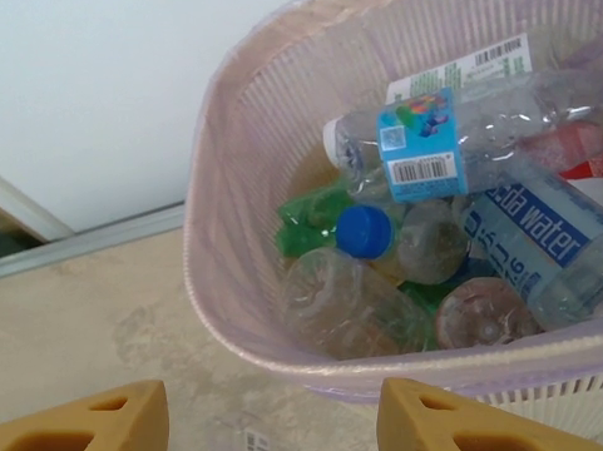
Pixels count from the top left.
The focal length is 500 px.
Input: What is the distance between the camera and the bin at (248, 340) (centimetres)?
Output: 21.5 centimetres
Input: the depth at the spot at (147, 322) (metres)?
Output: 0.624 metres
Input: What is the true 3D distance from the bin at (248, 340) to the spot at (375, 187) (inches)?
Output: 4.4 inches
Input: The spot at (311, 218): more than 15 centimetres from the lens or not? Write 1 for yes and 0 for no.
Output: 1
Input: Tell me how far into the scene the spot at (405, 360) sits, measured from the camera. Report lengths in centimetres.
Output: 17.4 centimetres
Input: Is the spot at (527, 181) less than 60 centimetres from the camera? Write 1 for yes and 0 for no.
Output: 1
